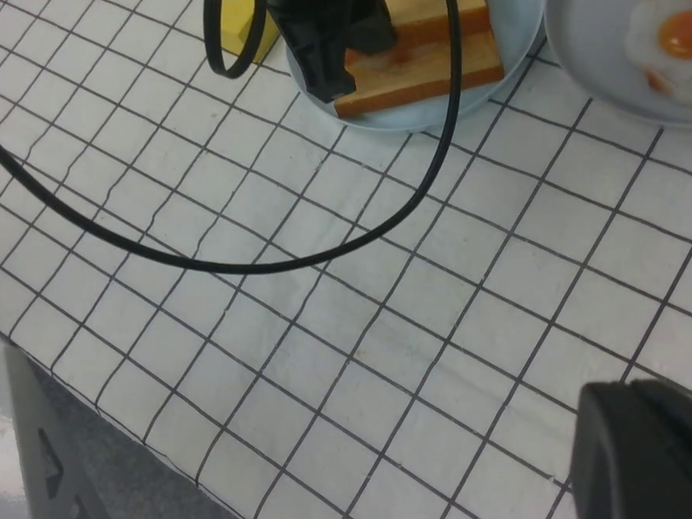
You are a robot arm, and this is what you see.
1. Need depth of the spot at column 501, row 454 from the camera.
Maybe 39.7 cm.
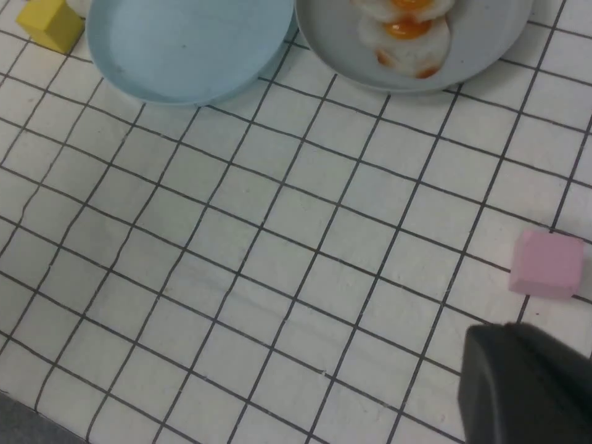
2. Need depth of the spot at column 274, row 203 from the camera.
Maybe 43.4 cm.
